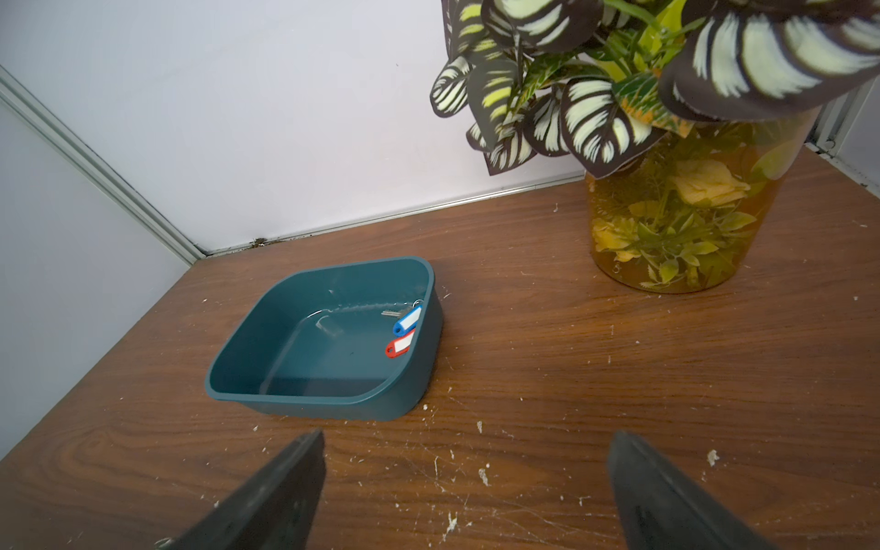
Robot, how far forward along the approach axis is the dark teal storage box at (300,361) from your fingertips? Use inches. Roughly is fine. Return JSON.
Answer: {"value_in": 10}
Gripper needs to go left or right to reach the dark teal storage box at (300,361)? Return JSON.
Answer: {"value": "left"}
